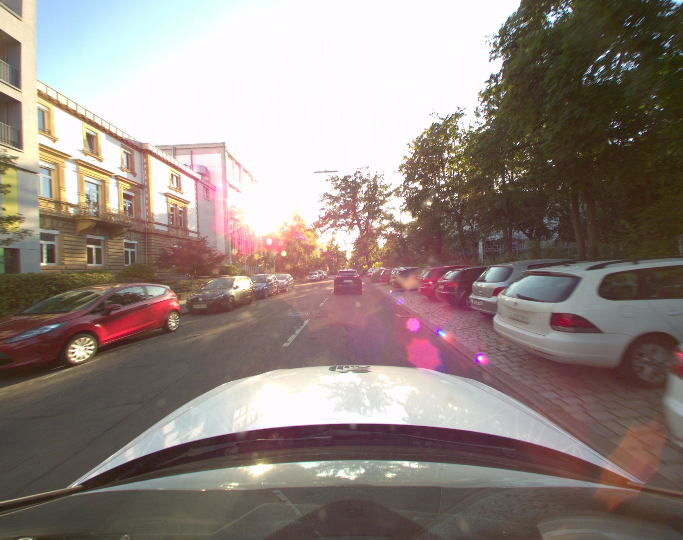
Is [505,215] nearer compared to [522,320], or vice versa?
[522,320]

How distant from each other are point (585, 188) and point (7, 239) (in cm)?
1983

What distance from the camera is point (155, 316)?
657 cm

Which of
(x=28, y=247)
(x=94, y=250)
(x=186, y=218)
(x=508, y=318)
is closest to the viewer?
(x=508, y=318)

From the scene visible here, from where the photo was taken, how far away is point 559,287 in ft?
10.9

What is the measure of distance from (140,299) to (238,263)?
29.8 m

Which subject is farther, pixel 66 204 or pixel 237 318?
pixel 66 204

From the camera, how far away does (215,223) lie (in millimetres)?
32106

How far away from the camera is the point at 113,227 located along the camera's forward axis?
1829cm

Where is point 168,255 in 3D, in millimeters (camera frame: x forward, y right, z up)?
(19223, -13360, 936)

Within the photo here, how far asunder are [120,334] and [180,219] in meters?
24.2

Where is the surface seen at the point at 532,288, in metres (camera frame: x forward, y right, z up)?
(3.71, 2.70, -0.28)

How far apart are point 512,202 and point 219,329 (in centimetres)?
1642

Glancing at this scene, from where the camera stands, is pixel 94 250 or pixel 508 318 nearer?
pixel 508 318

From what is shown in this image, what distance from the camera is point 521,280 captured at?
166 inches

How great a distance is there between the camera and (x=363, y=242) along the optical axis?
42.1m

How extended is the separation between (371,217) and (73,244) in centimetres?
3434

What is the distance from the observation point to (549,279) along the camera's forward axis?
4.23 metres

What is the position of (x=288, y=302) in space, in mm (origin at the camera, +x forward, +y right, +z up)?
(12054, -2746, -1598)

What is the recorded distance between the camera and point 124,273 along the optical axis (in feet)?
54.8

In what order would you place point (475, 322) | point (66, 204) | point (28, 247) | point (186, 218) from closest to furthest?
1. point (475, 322)
2. point (28, 247)
3. point (66, 204)
4. point (186, 218)

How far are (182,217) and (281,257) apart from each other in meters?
17.6

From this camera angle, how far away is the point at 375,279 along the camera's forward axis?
2970 centimetres
